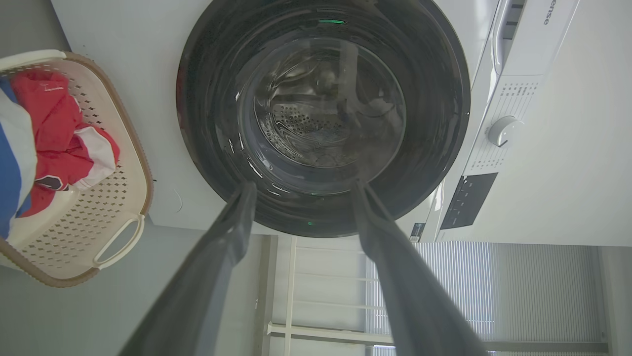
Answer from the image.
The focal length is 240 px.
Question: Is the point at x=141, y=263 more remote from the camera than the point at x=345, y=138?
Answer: Yep

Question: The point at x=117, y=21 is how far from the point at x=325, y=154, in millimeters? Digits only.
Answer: 434

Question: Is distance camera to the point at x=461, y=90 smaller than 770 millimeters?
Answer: Yep

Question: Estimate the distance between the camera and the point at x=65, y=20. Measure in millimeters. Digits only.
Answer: 386

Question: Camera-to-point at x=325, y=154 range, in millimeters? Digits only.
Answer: 535

